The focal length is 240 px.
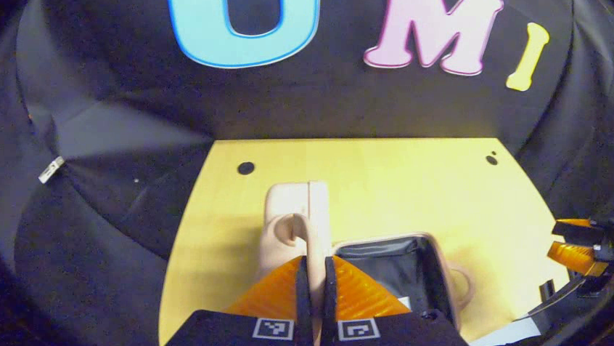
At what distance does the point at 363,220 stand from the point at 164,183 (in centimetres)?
64.9

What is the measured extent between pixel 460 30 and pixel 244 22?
488mm

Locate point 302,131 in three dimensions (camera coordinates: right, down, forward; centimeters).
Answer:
(-1.5, -14.0, 69.0)

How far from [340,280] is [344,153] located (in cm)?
63.3

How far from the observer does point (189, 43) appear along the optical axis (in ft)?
1.214

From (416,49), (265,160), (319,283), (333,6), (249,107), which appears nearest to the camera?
(319,283)

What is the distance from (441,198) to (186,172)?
32.44 inches

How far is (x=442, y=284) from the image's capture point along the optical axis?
1.101ft

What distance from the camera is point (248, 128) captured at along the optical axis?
2.185 ft

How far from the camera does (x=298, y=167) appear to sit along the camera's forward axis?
2.236 ft

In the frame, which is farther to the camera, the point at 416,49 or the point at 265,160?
the point at 265,160

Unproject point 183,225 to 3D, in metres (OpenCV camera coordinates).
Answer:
(-0.317, 0.158, 0.533)

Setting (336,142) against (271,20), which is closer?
(271,20)

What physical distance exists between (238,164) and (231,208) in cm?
17.8

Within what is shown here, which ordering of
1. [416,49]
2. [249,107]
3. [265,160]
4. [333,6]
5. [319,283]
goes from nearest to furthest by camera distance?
[319,283] → [333,6] → [416,49] → [249,107] → [265,160]

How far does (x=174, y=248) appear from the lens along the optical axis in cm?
47.8

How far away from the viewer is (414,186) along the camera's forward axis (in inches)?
24.08

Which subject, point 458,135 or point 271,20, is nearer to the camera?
point 271,20

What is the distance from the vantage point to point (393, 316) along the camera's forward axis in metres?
0.071

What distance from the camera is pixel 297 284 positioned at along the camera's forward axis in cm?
10.6

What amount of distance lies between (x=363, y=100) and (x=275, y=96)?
0.756 ft

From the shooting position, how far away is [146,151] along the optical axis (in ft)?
2.008

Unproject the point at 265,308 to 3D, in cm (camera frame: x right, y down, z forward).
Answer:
(-1.9, 6.6, 8.4)
